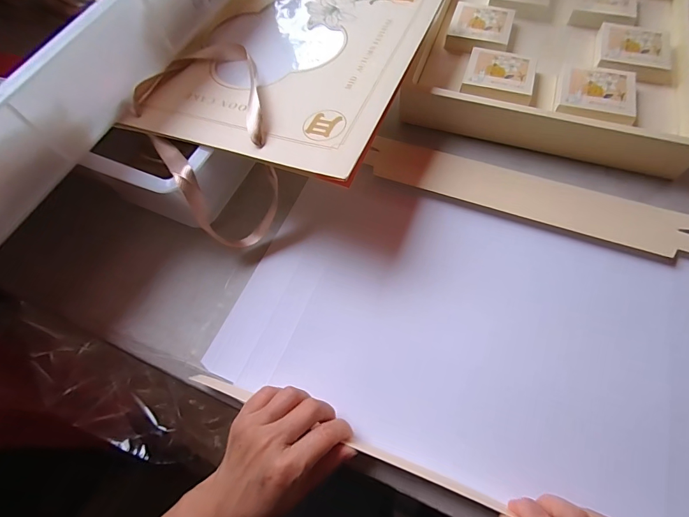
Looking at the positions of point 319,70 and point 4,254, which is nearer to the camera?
point 319,70

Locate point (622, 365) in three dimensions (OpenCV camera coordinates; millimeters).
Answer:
(265, 102, 344)

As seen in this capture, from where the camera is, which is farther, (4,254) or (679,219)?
(4,254)

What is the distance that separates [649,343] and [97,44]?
23.62 inches

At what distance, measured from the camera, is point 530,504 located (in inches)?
10.90

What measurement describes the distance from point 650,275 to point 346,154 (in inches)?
13.55

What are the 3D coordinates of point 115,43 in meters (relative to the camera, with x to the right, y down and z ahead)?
(-0.226, -0.214, 0.378)

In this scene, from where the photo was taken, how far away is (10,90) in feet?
1.006

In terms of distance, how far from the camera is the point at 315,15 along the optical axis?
476 mm

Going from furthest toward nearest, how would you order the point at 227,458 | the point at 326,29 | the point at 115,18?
the point at 326,29 > the point at 115,18 > the point at 227,458

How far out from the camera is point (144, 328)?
41.1cm

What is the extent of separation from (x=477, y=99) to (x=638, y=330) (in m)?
0.315

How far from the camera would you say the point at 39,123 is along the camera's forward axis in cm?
34.2

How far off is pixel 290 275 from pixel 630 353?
0.349m

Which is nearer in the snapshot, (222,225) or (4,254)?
(222,225)

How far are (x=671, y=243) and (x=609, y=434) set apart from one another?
0.213 m

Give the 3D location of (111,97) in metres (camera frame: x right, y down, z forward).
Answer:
(-0.244, -0.170, 0.403)

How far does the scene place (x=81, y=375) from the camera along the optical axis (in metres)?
0.469

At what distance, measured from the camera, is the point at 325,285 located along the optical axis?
408 millimetres

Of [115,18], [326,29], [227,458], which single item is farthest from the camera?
[326,29]

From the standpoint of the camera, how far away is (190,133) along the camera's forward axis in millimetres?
387

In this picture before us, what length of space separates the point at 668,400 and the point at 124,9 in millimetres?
628

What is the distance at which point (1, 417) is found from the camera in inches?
15.84
